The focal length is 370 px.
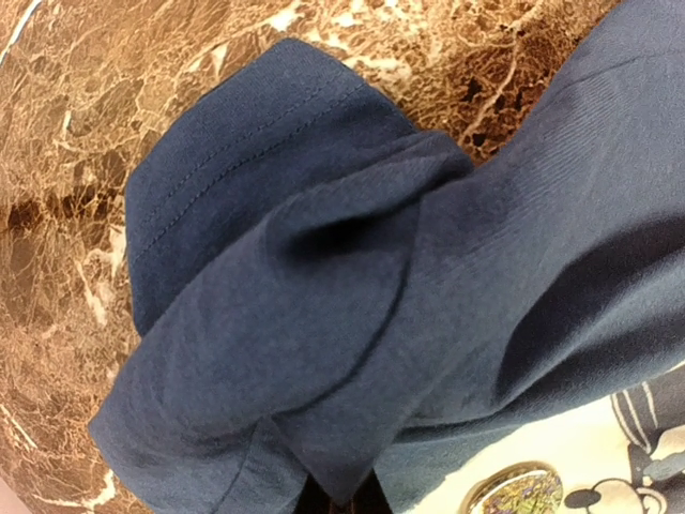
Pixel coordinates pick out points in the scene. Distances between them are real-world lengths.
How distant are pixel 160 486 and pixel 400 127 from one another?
163 mm

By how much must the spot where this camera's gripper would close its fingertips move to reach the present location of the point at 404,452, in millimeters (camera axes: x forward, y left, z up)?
(16, -21, -10)

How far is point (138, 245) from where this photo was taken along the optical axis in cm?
11.2

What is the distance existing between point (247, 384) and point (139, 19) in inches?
4.98

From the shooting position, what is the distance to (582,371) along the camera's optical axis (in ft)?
0.314

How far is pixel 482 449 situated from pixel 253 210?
0.113 meters

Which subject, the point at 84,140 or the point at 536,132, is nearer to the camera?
the point at 536,132

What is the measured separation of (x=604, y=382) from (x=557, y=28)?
4.47 inches

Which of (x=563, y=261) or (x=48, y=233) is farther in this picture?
(x=48, y=233)

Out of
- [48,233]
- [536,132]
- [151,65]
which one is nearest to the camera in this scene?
[536,132]

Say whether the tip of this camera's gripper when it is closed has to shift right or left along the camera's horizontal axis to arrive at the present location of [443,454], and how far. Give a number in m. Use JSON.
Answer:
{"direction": "right", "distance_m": 0.036}

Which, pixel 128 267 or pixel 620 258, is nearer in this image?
pixel 620 258

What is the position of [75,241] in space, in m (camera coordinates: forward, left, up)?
(0.120, 0.102, 0.007)

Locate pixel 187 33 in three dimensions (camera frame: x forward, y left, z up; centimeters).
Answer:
(9.8, 4.7, 7.3)

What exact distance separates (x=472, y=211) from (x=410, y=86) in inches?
1.60

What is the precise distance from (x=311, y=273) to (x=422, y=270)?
0.026 metres

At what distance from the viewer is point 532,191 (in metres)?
0.077

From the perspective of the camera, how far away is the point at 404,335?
0.084 meters

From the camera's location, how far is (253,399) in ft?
0.299

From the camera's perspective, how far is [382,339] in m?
0.085

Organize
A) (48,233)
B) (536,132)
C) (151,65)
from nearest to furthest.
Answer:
1. (536,132)
2. (151,65)
3. (48,233)

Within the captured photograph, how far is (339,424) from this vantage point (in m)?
0.088

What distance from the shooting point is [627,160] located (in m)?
0.080

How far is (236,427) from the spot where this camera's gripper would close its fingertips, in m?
0.033

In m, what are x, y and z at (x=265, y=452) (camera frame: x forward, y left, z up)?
(0.112, 0.023, -0.066)

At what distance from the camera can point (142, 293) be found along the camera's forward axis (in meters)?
0.116

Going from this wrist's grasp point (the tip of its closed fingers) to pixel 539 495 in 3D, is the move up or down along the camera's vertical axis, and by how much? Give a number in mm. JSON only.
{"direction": "down", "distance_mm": 43}
